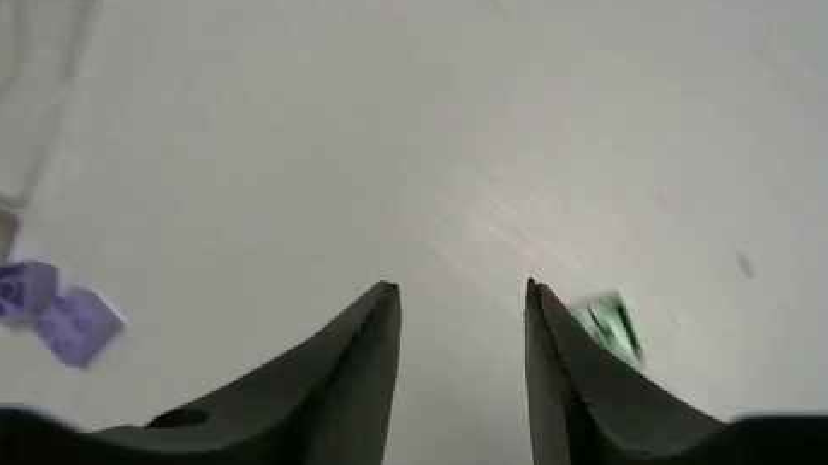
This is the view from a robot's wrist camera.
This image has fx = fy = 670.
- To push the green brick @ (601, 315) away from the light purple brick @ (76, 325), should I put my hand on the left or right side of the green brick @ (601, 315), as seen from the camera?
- left
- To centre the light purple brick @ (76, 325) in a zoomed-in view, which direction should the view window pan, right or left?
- left
